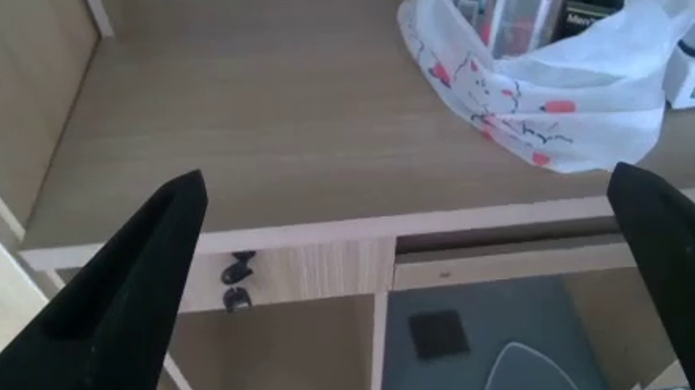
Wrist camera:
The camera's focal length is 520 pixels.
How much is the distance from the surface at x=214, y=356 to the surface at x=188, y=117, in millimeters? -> 469 millimeters
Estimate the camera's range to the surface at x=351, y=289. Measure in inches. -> 21.2 inches
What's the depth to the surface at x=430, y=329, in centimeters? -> 105.7 centimeters
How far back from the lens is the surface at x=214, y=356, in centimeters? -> 83.2 centimeters
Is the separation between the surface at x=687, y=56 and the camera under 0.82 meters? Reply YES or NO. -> YES
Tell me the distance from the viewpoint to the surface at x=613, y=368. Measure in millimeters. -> 976 millimeters
